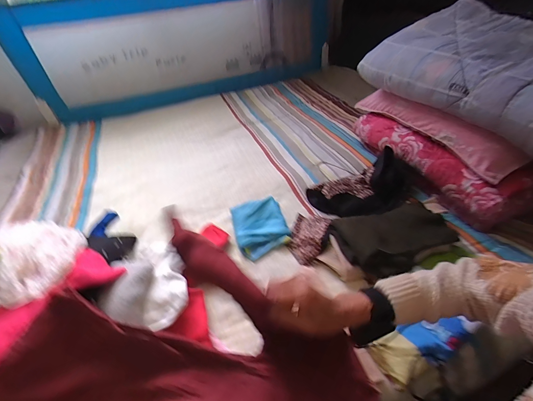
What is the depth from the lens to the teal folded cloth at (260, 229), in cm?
86.2
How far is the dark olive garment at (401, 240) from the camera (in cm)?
77.9
